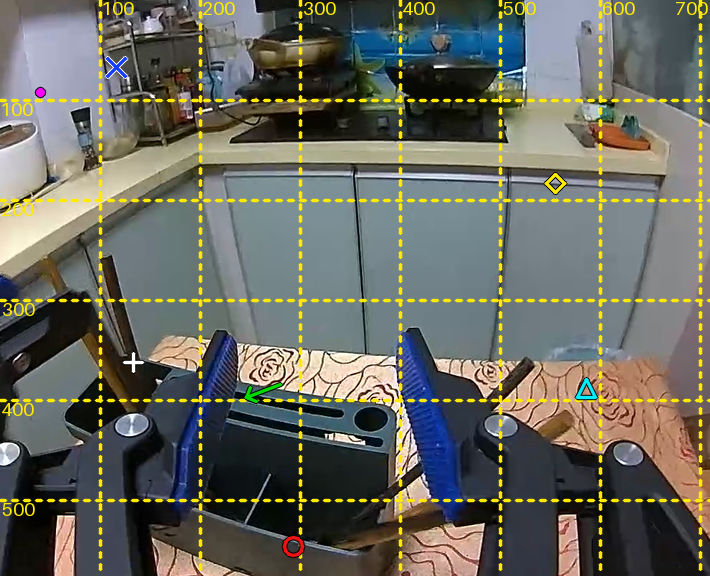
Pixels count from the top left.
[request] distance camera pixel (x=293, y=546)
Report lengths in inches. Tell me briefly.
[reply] About 9.1 inches.
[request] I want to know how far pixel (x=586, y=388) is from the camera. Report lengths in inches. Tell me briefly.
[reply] It's roughly 17.7 inches from the lens.
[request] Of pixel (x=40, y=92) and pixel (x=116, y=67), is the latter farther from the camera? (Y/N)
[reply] Y.
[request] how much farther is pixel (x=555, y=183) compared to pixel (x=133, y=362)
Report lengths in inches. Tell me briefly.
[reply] Roughly 26.3 inches farther from the camera.
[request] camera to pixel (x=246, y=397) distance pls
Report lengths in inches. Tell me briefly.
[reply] The camera is 10.6 inches from pixel (x=246, y=397).
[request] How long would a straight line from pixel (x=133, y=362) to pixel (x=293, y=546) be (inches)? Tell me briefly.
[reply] Around 5.8 inches.
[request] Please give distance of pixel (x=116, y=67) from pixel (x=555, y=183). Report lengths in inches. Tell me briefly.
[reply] It's about 53.1 inches.
